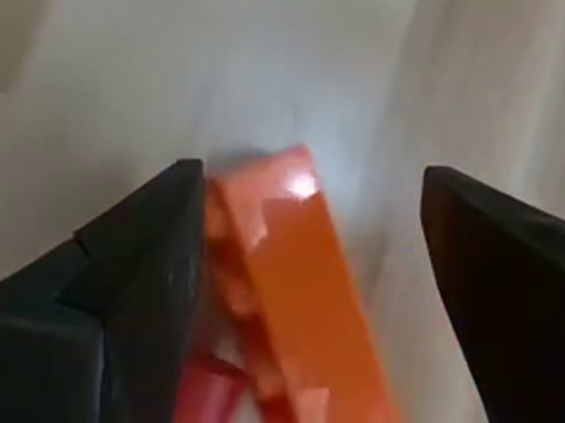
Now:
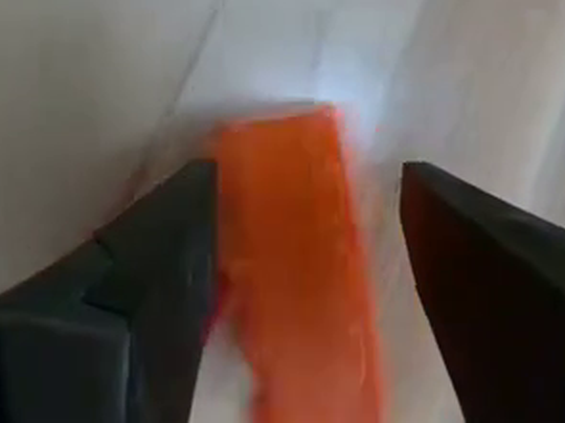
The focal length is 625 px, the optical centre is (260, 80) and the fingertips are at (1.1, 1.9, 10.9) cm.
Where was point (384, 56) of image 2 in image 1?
[358, 137]
